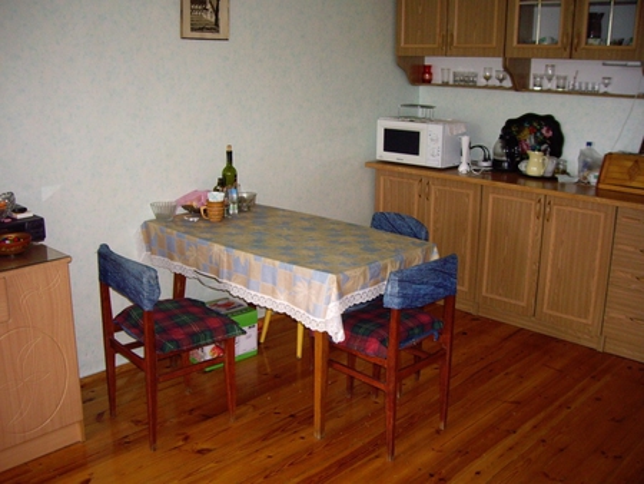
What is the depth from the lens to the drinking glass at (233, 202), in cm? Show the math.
Opposite edges: (232, 187), (232, 215)
Real size parallel to the image plane ≈ 14.1 cm
Apparent size = 215 − 187 = 28 px
Focal length ≈ 710 px
Depth = focal length × real size / apparent size = 710 × 14.1 / 28 = 357.5 cm
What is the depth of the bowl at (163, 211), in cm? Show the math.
Opposite edges: (150, 206), (177, 206)
Real size parallel to the image plane ≈ 13.3 cm
Apparent size = 177 − 150 = 27 px
Depth = focal length × real size / apparent size = 710 × 13.3 / 27 = 349.7 cm
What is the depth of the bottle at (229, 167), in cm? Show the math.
Opposite edges: (227, 145), (235, 187)
Real size parallel to the image plane ≈ 22.4 cm
Apparent size = √((235 − 227)² + (187 − 145)²) = 43 px
Depth = focal length × real size / apparent size = 710 × 22.4 / 43 = 369.9 cm
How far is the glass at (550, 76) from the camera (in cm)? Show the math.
Opposite edges: (550, 64), (549, 88)
Real size parallel to the image plane ≈ 15.1 cm
Apparent size = √((550 − 549)² + (88 − 64)²) = 24 px
Depth = focal length × real size / apparent size = 710 × 15.1 / 24 = 446.7 cm
